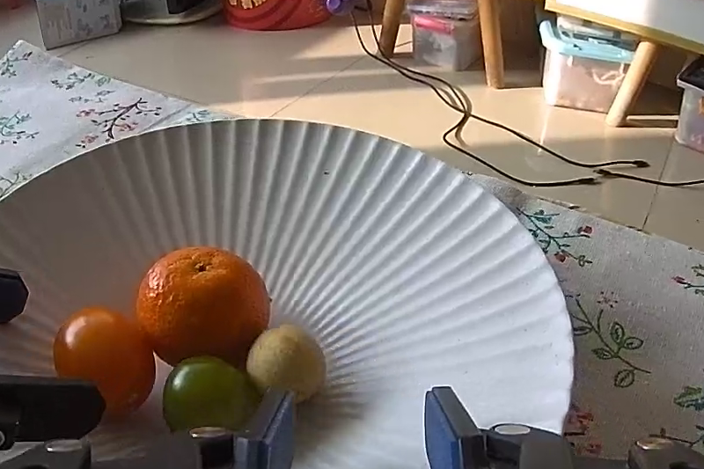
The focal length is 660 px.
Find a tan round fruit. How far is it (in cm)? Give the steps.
Pixel: (288, 361)
Edge pixels: (251, 349), (324, 372)
Apparent size = √((324 − 251)² + (372 − 349)²) = 77 px
Actual size ≈ 2.3 cm
Distance = focal length × actual size / apparent size = 660 × 2.3 / 77 = 19.7 cm
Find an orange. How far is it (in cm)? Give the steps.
Pixel: (200, 302)
Edge pixels: (135, 304), (269, 307)
Apparent size = √((269 − 135)² + (307 − 304)²) = 134 px
Actual size ≈ 4.2 cm
Distance = focal length × actual size / apparent size = 660 × 4.2 / 134 = 20.7 cm
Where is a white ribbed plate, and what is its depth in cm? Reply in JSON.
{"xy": [415, 277], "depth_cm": 22.0}
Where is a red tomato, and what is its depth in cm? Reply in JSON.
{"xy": [102, 345], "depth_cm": 18.0}
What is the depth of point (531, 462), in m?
0.089
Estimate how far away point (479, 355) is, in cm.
18.7
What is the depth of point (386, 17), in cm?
114.3
